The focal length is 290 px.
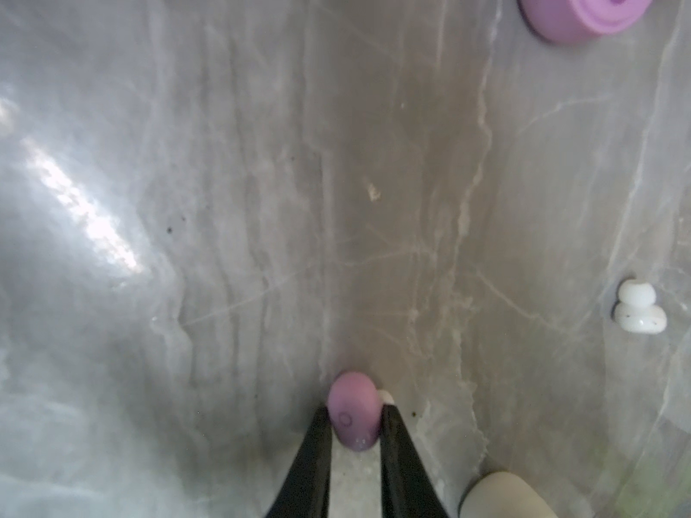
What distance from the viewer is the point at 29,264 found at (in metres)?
0.06

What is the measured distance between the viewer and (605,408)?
162mm

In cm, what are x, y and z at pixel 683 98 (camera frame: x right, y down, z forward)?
(13.7, -6.1, 11.5)

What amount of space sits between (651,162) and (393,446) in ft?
0.49

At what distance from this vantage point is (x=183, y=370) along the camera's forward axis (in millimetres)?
78

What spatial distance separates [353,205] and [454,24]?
52 millimetres

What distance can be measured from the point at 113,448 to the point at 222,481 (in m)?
0.03

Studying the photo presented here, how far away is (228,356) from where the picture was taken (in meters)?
0.08

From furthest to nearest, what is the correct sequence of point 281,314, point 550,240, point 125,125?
point 550,240 → point 281,314 → point 125,125

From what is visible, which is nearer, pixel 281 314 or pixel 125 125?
pixel 125 125

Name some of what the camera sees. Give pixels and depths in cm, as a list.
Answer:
- white glossy two-lobed earbud (638,307): 12.7 cm
- grey marble-patterned tabletop (252,224): 7.4 cm
- lilac-pink rounded plastic earbud (350,397): 8.6 cm

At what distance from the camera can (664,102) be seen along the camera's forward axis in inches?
4.40

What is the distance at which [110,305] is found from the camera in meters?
0.07

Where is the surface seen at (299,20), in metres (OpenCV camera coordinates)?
(-0.010, -0.050, 0.065)

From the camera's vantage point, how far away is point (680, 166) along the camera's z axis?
0.13 meters

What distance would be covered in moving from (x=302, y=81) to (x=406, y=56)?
0.03m

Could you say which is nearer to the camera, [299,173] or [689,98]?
[299,173]

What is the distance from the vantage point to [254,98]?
6.7 centimetres
